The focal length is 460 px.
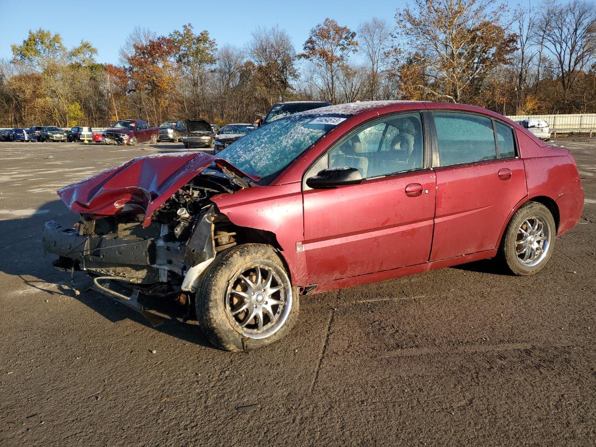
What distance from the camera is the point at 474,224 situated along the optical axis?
4098 millimetres

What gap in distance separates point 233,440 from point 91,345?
1573 mm

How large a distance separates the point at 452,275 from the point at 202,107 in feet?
176

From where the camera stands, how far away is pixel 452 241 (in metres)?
4.01

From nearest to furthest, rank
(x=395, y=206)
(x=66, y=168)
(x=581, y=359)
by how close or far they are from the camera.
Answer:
(x=581, y=359) < (x=395, y=206) < (x=66, y=168)

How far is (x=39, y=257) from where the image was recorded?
5.43 m

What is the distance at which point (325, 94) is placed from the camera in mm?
44312

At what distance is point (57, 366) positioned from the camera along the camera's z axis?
10.0ft

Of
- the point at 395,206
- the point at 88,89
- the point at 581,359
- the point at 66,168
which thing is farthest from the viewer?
the point at 88,89

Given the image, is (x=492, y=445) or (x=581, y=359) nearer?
(x=492, y=445)

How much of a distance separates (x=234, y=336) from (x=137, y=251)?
942 mm

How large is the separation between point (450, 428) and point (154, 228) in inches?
95.4

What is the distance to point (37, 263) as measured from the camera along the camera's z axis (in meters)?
5.21

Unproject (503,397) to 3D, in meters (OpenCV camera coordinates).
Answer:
(1.17, 0.99, 2.62)

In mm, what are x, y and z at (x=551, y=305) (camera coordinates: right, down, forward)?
(2156, 694, 3904)

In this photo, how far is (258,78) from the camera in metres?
47.3

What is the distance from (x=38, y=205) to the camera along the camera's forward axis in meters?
8.73

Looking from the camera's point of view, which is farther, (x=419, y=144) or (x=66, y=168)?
(x=66, y=168)

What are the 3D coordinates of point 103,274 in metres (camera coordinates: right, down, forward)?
(-1.52, 0.40, 3.59)

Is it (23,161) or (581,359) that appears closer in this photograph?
(581,359)

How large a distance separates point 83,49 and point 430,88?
1987 inches

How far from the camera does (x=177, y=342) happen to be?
11.0 feet

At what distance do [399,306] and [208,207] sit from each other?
6.08 feet
